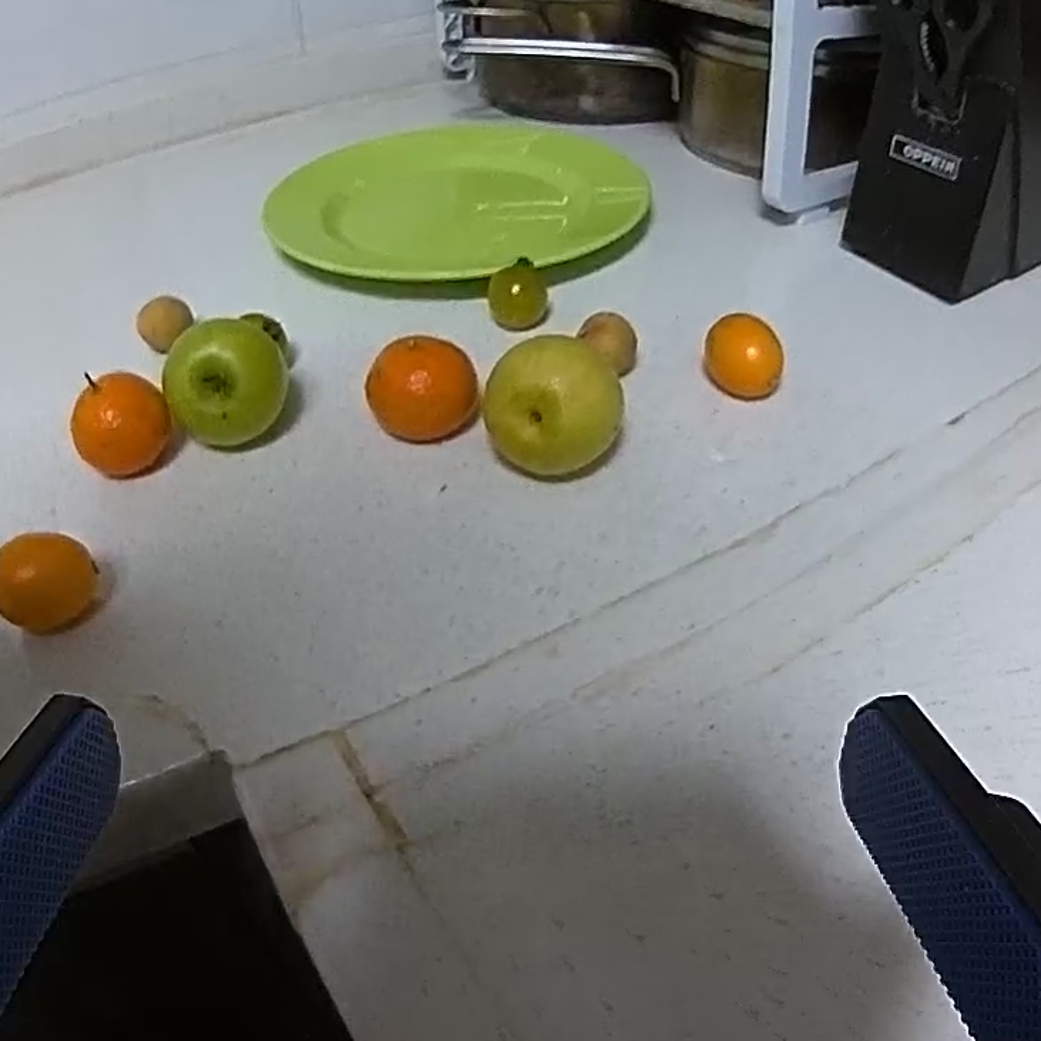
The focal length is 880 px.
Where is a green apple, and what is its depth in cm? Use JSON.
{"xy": [551, 393], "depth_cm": 29.6}
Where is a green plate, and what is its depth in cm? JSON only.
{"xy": [464, 201], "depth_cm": 51.4}
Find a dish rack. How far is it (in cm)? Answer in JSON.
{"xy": [820, 2], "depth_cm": 41.4}
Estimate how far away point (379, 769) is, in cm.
22.9
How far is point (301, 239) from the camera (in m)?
0.456
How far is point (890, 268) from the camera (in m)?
0.437
